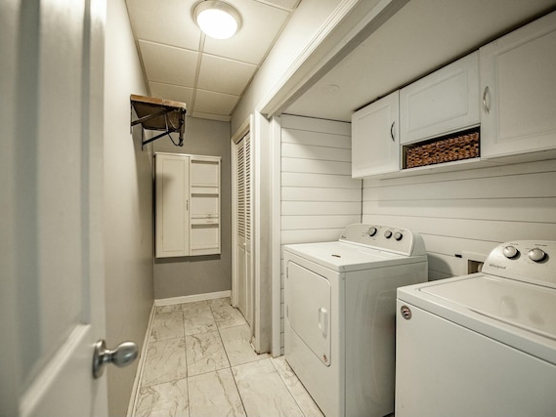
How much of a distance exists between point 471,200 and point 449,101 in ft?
2.11

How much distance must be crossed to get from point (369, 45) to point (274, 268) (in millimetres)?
1703

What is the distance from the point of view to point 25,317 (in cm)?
33

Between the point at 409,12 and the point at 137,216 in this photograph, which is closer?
the point at 409,12

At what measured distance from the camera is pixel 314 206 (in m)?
2.21

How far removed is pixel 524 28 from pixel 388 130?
80cm

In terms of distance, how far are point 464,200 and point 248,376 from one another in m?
2.02

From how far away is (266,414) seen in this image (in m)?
1.53

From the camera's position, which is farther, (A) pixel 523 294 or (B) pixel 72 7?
(A) pixel 523 294

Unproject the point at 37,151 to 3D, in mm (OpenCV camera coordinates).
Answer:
(-367, -87, 365)

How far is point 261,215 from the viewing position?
2.09 meters

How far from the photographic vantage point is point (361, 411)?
144cm

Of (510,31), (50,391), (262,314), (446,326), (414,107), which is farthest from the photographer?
(262,314)

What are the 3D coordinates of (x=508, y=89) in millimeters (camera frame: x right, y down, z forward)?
(1089, -563, 1121)

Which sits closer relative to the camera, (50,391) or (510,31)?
(50,391)

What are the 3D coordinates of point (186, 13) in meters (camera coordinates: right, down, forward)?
(-0.60, -1.27, 1.55)

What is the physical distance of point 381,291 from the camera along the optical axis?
1.47 meters

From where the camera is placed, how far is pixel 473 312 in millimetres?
884

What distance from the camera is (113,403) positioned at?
1139mm

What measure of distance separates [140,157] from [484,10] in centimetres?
234

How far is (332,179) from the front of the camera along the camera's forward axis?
230 cm

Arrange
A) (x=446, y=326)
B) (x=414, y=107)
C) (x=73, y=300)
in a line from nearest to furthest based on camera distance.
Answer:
(x=73, y=300) → (x=446, y=326) → (x=414, y=107)

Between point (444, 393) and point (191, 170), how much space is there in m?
3.08
